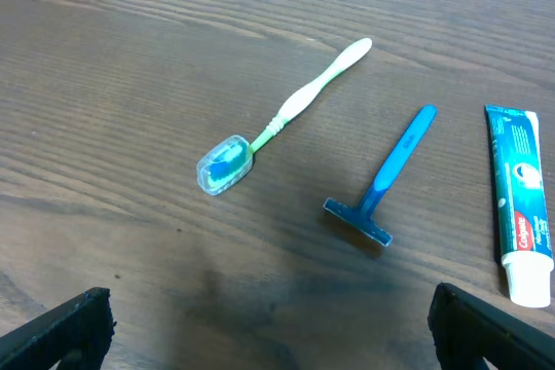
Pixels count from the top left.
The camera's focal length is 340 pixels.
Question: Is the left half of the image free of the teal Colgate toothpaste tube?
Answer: yes

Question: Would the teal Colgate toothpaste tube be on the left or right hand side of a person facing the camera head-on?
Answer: left

